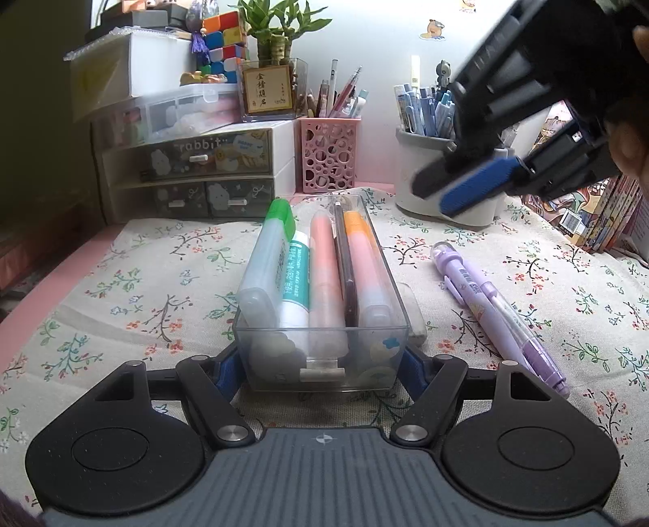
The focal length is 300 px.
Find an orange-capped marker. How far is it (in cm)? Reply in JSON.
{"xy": [363, 260], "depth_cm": 14.8}
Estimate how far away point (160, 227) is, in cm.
28.8
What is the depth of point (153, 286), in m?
0.207
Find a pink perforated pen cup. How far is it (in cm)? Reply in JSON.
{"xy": [329, 158], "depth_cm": 35.6}
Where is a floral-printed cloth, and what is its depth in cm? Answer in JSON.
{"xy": [162, 292], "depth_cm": 20.1}
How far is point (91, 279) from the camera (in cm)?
21.3
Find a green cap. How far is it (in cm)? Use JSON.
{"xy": [279, 210], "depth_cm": 17.5}
